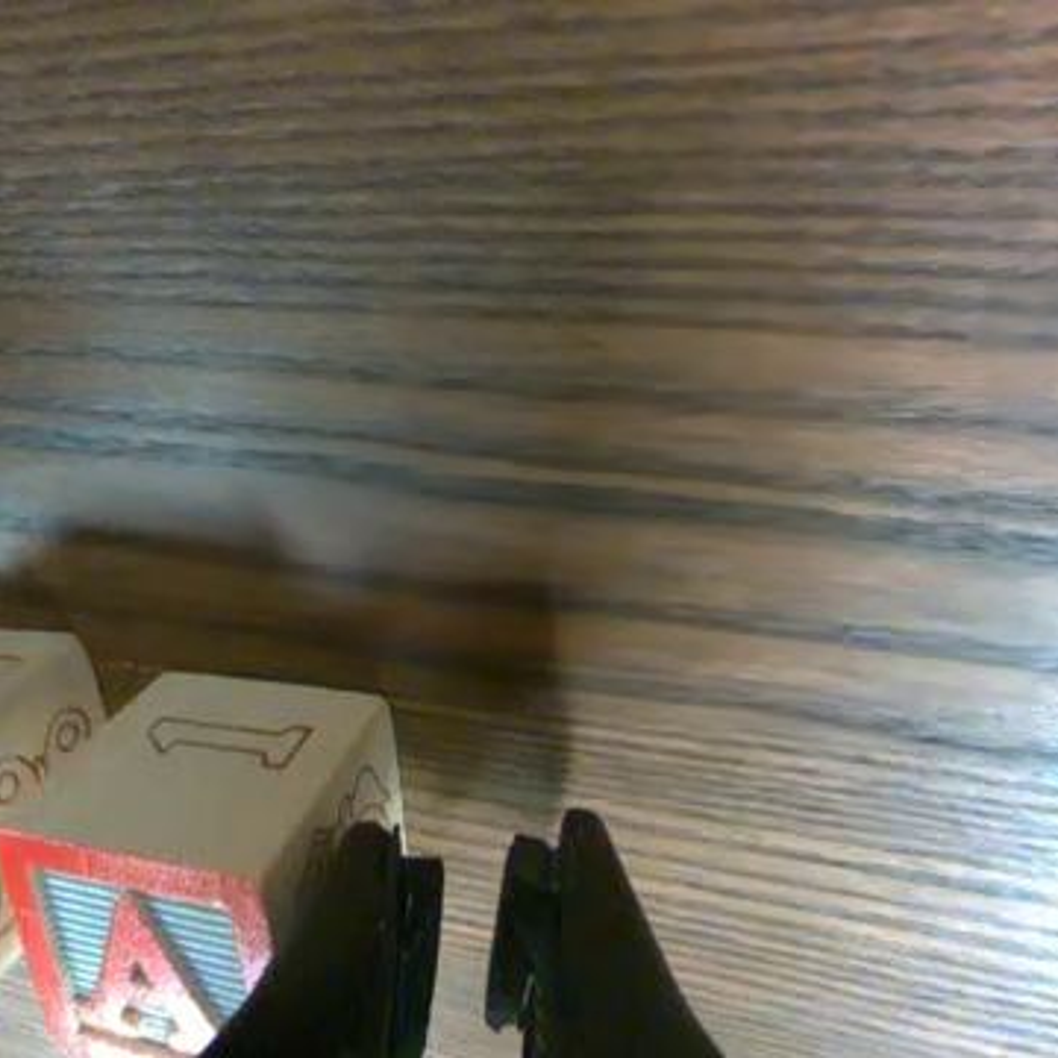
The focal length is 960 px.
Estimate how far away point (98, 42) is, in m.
0.091
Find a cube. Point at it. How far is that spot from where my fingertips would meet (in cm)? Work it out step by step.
Where the fingertips would meet: pixel (409, 876), depth ≈ 9.5 cm
Cube: pixel (216, 839), depth ≈ 8.7 cm
Ahead = object depth − fingertip depth = 8.7 − 9.5 = -0.8 cm
Right of the fingertips ≈ -1.8 cm
Down from the fingertips ≈ -0.6 cm
Straight-line distance = √(ahead² + right² + down²) = √((-0.8)² + (-1.8)² + (-0.6)²) = 2.1 cm
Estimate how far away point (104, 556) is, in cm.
11.4
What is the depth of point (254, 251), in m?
0.093
